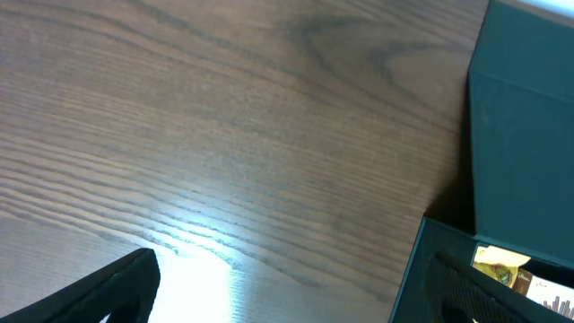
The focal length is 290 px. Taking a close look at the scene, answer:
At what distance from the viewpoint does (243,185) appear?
0.989 ft

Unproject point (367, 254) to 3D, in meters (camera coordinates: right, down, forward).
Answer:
(0.084, 0.100, 0.314)

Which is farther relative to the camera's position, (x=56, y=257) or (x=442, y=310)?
(x=56, y=257)

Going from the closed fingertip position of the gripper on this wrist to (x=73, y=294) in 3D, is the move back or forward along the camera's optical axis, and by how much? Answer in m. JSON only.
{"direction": "back", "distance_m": 0.032}

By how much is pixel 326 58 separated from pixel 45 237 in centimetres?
33.9

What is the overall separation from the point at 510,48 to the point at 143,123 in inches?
15.57

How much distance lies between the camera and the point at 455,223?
0.319 meters

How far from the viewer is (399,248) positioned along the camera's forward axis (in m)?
0.316

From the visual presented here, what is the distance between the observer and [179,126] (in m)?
0.294

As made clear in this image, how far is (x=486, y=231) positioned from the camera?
23.6 cm

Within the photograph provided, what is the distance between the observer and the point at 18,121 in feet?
0.930

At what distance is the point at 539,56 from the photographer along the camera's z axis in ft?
1.027

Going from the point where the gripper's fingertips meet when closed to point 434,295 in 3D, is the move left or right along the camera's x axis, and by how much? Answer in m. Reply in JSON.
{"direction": "right", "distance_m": 0.046}

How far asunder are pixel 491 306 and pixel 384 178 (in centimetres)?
25.3

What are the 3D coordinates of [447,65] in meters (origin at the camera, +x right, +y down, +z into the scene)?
(0.168, -0.104, 0.309)

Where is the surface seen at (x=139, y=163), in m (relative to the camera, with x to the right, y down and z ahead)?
(-0.152, 0.002, 0.293)

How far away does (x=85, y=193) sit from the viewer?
291 millimetres

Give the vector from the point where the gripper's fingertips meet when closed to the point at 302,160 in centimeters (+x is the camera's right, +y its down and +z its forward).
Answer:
(1.5, -3.6, 20.9)

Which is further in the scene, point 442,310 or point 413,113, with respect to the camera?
point 413,113

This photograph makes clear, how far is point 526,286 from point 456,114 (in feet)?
0.630

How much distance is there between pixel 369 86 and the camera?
30.5 cm

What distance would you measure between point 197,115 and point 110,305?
0.242m

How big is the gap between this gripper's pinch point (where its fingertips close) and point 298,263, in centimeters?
22.7

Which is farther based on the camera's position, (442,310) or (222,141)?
(222,141)

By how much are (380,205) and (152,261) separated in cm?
26.1
